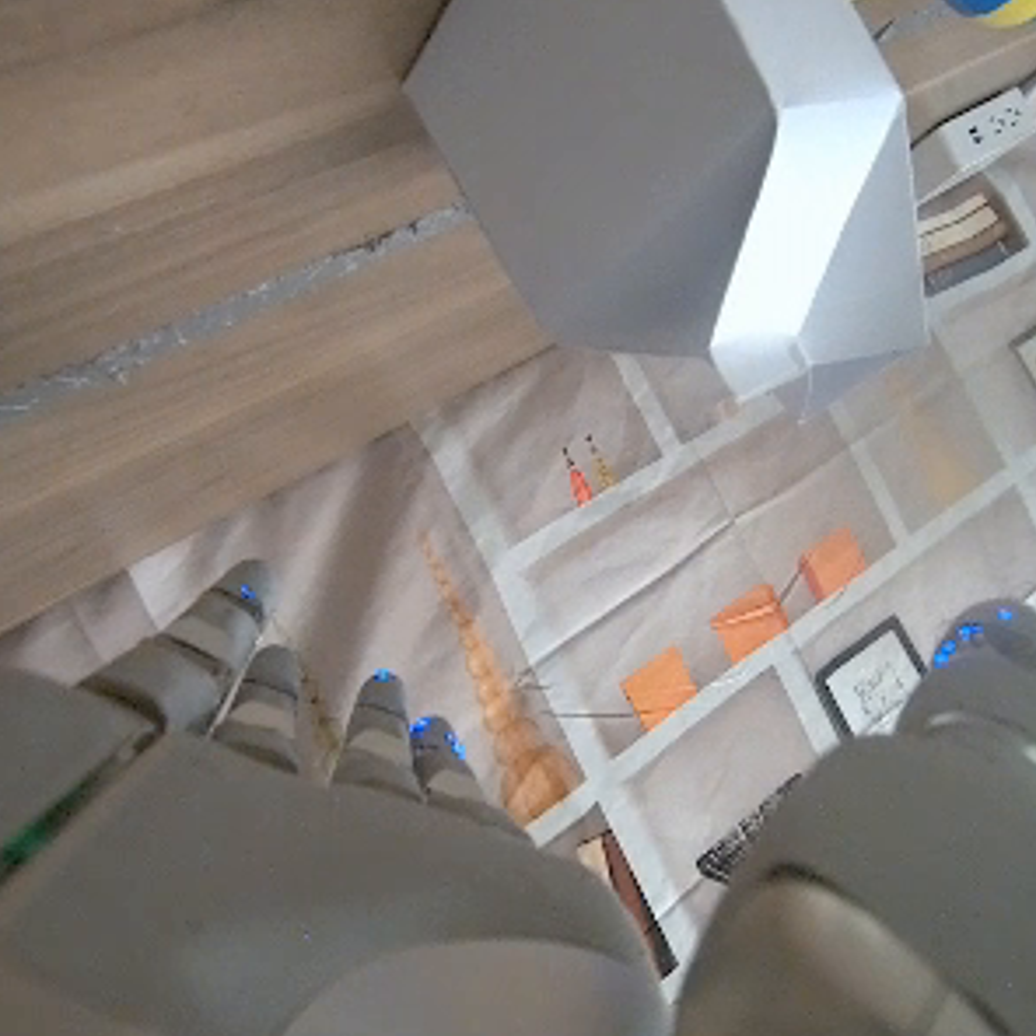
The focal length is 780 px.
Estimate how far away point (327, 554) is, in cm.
51.6
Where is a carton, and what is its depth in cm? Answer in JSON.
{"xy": [673, 145], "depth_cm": 16.8}
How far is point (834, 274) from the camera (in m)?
0.20
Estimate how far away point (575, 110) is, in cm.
18.1
